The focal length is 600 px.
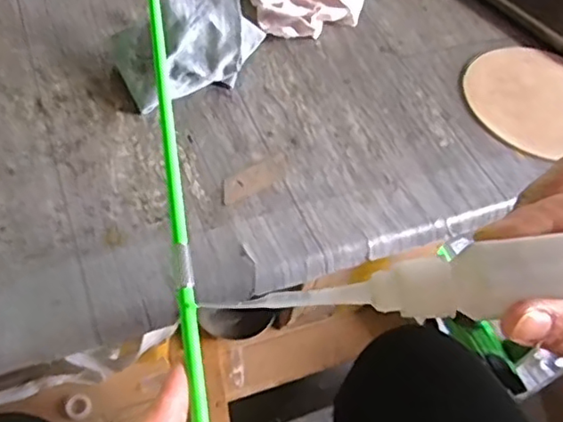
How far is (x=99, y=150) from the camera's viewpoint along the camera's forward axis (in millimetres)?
349

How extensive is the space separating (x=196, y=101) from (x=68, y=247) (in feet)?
0.422

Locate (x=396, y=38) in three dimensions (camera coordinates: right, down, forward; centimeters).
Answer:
(8.4, -12.6, 44.3)

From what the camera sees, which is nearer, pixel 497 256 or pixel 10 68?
pixel 497 256

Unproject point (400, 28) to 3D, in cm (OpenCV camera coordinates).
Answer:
(8.8, -13.6, 44.9)

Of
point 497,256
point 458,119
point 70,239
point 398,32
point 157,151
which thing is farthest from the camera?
point 398,32

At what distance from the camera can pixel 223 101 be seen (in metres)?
0.386

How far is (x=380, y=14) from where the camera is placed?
45.6 cm

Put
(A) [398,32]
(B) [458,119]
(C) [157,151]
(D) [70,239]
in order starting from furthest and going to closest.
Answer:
(A) [398,32] > (B) [458,119] > (C) [157,151] > (D) [70,239]

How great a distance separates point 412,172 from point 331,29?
0.137 meters

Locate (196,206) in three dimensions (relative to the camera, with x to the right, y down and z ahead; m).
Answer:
(-0.048, -0.002, 0.335)

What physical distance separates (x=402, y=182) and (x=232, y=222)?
106 millimetres

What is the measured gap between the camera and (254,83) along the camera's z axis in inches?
15.71

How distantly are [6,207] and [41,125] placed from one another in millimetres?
62

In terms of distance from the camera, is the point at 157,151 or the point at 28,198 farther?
the point at 157,151

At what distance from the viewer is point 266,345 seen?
3.242ft

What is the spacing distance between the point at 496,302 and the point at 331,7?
0.292m

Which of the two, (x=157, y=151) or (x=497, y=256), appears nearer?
(x=497, y=256)

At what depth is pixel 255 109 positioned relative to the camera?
38.5 centimetres

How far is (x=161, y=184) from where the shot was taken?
1.121ft

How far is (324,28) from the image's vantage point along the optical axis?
0.442 m

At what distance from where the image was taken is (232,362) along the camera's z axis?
3.158 ft

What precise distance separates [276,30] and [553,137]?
0.642 feet
